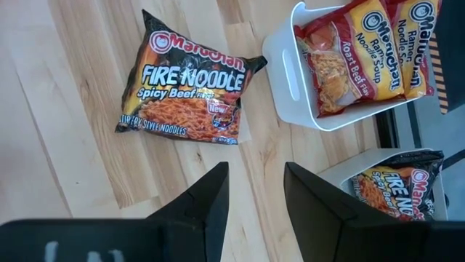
If the dark red-black Fire Spicy packet @ (189, 80) were moved to the opposite side of the gripper, would it then be to the left of the gripper from the camera's view?
=> No
In a coordinate system for this image where y increases upward, would the dark red-black Fire Spicy packet @ (189, 80) get a lower y value than the black Maruchan packet @ (393, 186)?
=> No
From the camera's view, to sweep the black Maruchan packet @ (393, 186) away from the gripper, do you sweep to the right?
=> Yes
The arm must reach the dark red-black Fire Spicy packet @ (189, 80), starting from the black Maruchan packet @ (393, 186); which direction across the image is that, right or left?
=> Left
